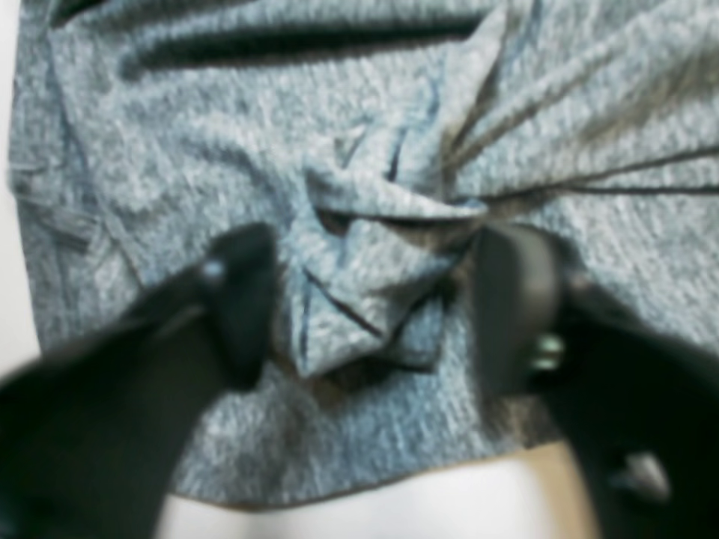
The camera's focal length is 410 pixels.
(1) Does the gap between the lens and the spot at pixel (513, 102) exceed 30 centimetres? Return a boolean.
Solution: False
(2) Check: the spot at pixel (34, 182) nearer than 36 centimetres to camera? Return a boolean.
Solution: True
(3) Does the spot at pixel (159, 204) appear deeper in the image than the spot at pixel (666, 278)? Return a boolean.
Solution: True
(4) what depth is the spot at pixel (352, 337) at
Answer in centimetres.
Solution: 10.1
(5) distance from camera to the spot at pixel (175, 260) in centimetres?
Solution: 15.8
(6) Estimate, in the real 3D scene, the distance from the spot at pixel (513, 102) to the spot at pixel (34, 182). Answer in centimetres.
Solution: 18.4
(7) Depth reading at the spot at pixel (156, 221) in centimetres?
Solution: 16.2
